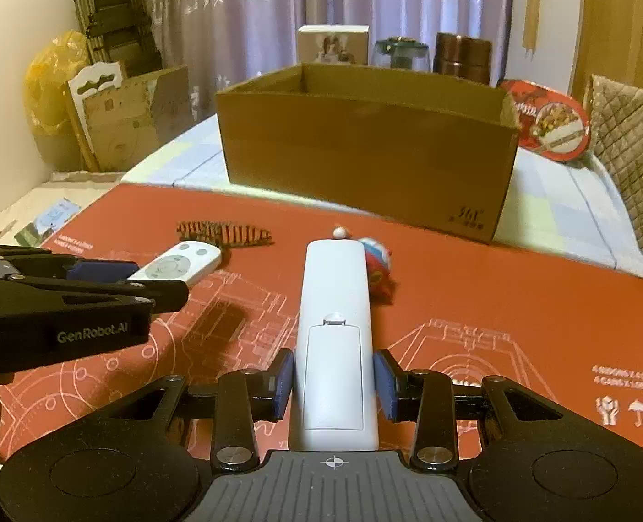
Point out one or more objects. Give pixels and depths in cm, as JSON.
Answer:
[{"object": "longer white remote", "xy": [334, 324], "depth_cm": 15.0}, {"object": "red round tin", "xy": [550, 123], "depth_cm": 47.8}]

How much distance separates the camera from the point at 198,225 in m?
0.34

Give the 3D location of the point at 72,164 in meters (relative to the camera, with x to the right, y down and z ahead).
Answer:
(-1.159, -0.460, 1.233)

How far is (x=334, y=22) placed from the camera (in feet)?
4.09

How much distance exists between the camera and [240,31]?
54.56 inches

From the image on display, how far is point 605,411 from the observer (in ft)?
0.56

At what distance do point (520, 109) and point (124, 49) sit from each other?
1890mm

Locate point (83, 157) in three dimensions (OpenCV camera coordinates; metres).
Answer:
(-1.039, -0.461, 1.179)

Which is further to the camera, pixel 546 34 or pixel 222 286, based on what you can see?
pixel 546 34

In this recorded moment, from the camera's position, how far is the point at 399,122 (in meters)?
0.29

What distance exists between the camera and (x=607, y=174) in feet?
1.44

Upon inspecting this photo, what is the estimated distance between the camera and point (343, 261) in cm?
18.5

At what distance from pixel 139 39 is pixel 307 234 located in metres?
1.97

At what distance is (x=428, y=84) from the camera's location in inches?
16.93

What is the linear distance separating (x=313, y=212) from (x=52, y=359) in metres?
0.32

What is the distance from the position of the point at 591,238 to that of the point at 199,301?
0.45 m

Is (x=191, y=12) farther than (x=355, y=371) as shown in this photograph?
Yes

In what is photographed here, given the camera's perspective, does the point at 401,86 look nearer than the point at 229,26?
Yes
